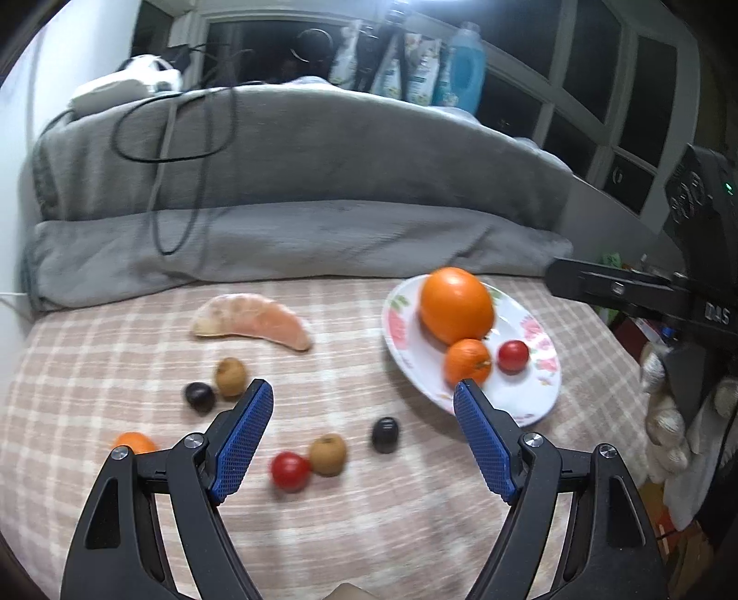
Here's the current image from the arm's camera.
Of the spot at pixel column 126, row 338 and the spot at pixel column 403, row 269, the more remote from the camera is the spot at pixel column 403, row 269.
Of the spot at pixel column 380, row 434 and the spot at pixel column 229, row 273, the more remote from the camera is the spot at pixel column 229, row 273.
Of the spot at pixel column 275, row 331 and the spot at pixel column 314, row 427, the more remote from the camera is the spot at pixel column 275, row 331.
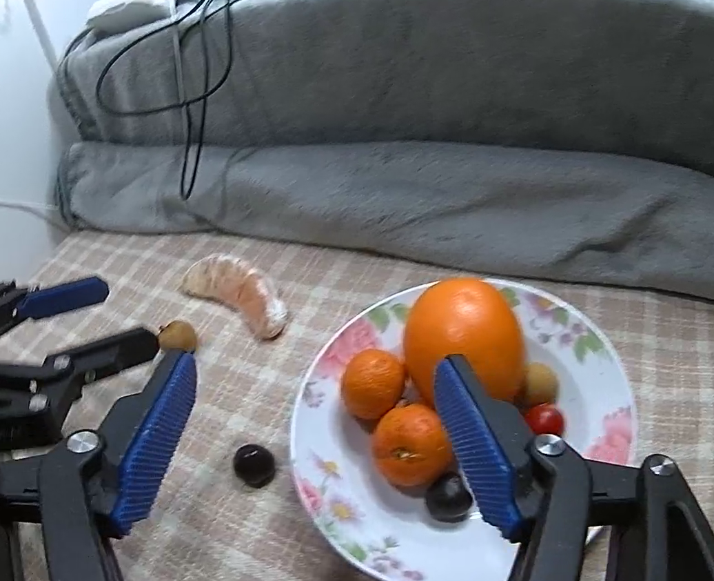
Of the spot at pixel column 241, row 314 and the spot at pixel column 542, row 136, the more remote from the camera is the spot at pixel column 241, row 314.
Of the spot at pixel column 225, row 422 and the spot at pixel column 147, row 335, the more remote from the camera is the spot at pixel column 225, row 422.
Of the spot at pixel column 186, row 73 and the spot at pixel column 584, row 130, the more remote from the camera is the spot at pixel column 186, row 73.
